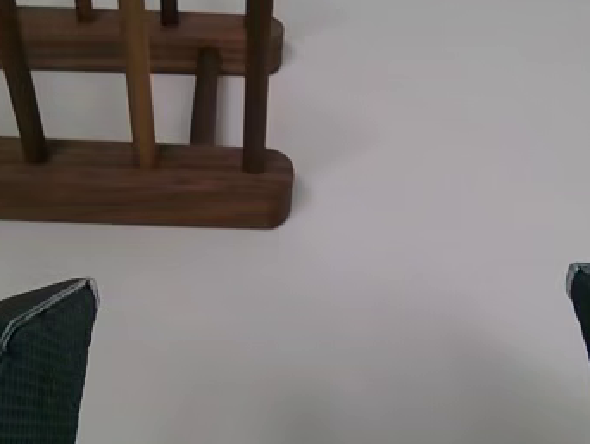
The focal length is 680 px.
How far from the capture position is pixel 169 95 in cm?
29.7

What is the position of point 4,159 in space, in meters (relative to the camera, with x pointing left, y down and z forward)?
(0.098, -0.021, 0.228)

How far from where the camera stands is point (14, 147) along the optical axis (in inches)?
9.14

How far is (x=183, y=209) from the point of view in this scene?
232 millimetres

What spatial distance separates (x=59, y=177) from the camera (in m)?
0.225

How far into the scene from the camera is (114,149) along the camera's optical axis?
0.235 meters

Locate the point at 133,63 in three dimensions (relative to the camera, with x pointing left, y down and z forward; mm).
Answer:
(47, -46, 201)

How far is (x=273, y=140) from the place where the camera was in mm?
275

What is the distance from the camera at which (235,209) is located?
0.759 feet

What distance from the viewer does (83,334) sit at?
3.72 inches

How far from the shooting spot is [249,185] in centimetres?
23.1

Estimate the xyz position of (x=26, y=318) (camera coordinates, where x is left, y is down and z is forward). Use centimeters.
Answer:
(3.1, 1.1, 7.7)
